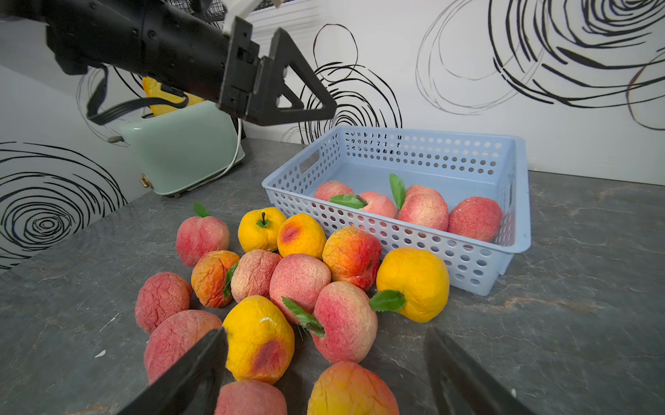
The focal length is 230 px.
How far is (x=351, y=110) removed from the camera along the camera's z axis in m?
0.62

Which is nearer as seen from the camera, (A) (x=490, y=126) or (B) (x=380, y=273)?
(B) (x=380, y=273)

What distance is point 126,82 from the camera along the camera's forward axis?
58.9cm

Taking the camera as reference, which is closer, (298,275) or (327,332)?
(327,332)

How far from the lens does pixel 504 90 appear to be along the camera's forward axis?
0.43 meters

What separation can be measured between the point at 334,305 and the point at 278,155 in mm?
526

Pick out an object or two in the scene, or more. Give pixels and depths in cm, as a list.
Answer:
- orange-red peach (350, 390): 16.2 cm

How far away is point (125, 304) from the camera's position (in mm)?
335

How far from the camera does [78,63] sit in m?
0.18

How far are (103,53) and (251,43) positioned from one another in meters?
0.11

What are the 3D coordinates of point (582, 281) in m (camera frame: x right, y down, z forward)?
(0.289, 0.079, 0.260)

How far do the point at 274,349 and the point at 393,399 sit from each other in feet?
0.34

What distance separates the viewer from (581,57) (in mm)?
367

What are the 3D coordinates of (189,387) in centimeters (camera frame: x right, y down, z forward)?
(-4.1, 5.1, 6.9)

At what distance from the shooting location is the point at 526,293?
260mm

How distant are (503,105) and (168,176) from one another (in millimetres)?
713

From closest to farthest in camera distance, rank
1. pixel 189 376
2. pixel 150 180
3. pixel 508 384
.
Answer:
pixel 189 376, pixel 508 384, pixel 150 180

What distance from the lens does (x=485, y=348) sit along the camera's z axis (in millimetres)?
226
